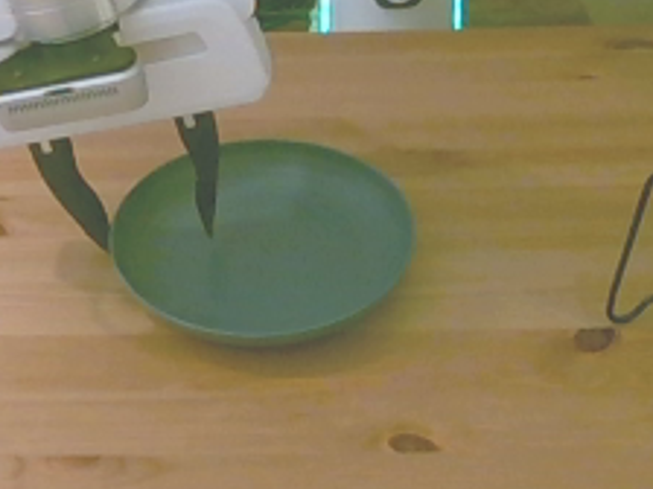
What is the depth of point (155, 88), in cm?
66.5
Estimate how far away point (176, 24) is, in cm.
64.0
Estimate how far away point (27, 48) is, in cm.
65.5
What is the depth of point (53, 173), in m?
0.715
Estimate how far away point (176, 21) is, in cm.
63.9
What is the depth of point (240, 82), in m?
0.659
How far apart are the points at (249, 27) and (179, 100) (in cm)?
6.1
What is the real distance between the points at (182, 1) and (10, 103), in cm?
12.7
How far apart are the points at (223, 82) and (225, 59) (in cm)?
1.6
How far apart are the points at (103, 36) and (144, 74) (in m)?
0.036
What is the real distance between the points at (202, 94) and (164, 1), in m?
0.064
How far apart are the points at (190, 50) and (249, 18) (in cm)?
3.9
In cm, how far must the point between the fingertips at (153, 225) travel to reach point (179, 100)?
11.5
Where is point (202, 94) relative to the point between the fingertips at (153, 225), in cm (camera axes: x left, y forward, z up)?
-3.4, -8.2, 8.4
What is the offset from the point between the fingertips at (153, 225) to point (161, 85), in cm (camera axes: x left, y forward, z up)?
-1.0, -8.3, 8.9
